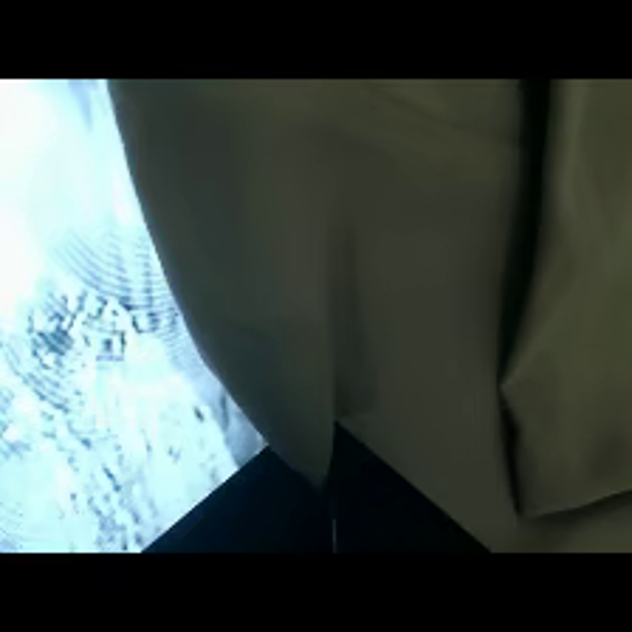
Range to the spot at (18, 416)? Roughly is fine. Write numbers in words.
Fourteen centimetres.

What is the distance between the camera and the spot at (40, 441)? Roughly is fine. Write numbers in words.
Fourteen centimetres.

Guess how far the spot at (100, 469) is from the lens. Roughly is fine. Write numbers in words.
Fifteen centimetres.

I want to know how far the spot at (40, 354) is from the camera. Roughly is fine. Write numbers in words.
Fourteen centimetres.

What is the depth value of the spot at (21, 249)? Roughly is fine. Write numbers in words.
Fourteen centimetres.

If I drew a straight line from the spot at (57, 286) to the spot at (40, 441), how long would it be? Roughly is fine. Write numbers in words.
Three centimetres.

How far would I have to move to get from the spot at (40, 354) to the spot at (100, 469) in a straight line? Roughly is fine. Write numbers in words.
Three centimetres.

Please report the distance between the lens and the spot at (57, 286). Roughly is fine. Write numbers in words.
Fourteen centimetres.

